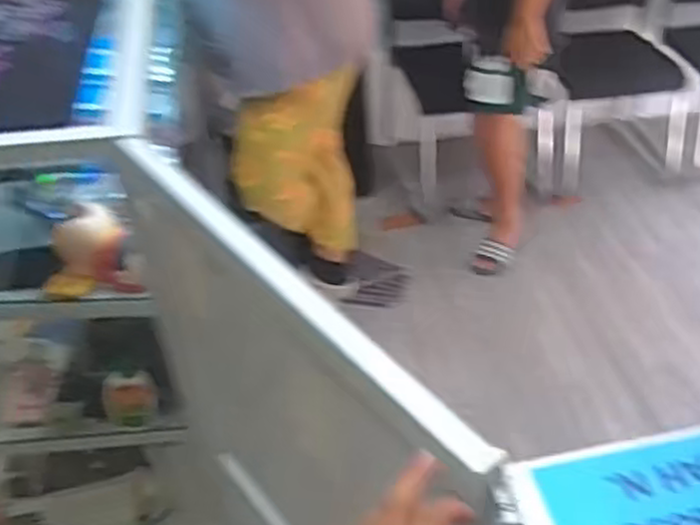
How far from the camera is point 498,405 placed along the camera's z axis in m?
1.859

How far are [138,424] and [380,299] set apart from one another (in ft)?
3.658

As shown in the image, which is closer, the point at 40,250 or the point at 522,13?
the point at 40,250

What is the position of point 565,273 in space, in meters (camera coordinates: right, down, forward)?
(0.661, 0.033, 2.270)

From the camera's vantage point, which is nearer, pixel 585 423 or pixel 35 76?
pixel 35 76

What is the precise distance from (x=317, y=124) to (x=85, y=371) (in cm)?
96.6

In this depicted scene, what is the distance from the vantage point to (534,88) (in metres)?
2.167

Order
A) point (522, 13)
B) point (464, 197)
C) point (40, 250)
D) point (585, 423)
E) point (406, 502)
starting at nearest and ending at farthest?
point (406, 502) → point (40, 250) → point (585, 423) → point (522, 13) → point (464, 197)

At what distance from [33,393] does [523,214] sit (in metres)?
1.676

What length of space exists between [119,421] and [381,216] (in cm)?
135.8

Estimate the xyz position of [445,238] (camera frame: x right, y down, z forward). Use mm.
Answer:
(303, -72, 2368)

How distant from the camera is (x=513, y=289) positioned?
2.232 metres

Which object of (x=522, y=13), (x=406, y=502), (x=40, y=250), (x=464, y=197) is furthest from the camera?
(x=464, y=197)

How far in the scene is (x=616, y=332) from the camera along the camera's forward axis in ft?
6.889

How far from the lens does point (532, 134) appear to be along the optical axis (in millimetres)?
2450

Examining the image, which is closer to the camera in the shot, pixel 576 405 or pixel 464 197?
pixel 576 405

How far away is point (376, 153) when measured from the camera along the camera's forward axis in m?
2.821

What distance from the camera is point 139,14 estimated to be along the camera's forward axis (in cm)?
125.1

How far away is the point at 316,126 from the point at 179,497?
99.8cm

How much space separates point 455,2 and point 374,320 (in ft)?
3.288

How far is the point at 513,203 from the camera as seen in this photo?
2.452m

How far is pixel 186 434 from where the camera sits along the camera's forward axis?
3.923 ft

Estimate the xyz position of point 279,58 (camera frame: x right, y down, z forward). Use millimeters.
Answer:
(-137, -425, 1699)
